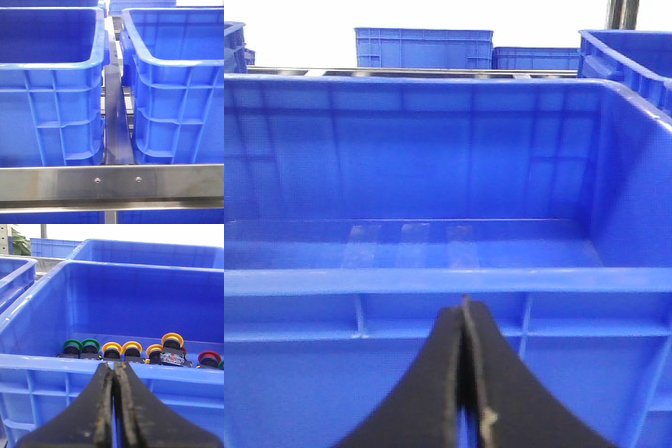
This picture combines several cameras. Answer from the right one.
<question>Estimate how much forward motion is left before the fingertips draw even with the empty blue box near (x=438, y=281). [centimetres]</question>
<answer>about 5.4 centimetres</answer>
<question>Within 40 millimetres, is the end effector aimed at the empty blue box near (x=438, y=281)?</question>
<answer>yes</answer>
